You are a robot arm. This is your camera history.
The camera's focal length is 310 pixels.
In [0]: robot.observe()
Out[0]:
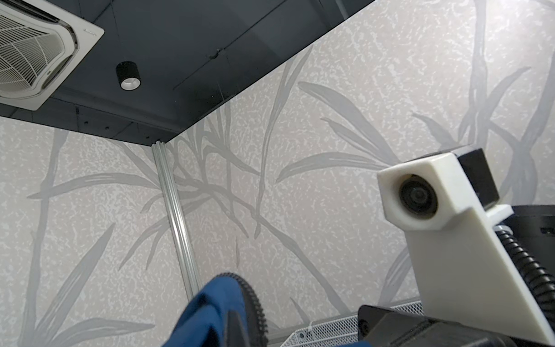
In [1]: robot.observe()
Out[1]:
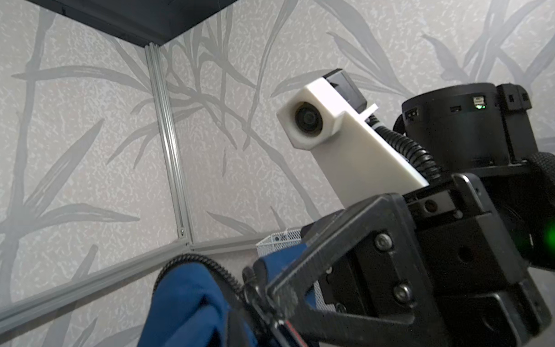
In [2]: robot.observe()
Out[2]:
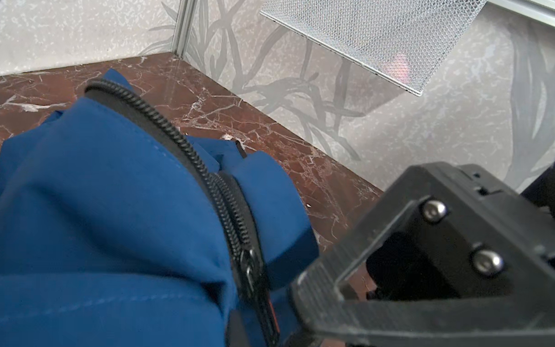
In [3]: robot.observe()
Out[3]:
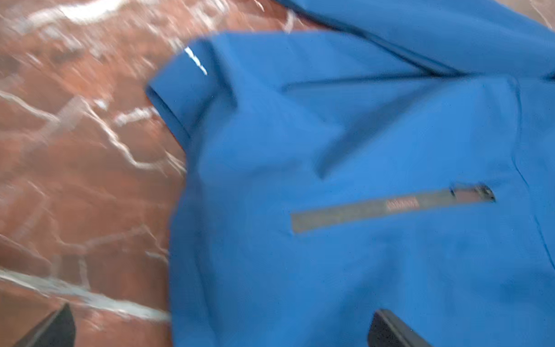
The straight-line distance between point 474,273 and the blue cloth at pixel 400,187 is 2.7 inches.
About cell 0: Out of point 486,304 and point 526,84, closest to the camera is point 486,304.
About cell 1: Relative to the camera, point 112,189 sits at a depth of 26.1 inches.
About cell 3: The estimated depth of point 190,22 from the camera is 11.1 inches.
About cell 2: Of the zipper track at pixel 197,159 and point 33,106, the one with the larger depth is point 33,106.
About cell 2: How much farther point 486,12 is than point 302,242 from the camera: 18.0 inches.
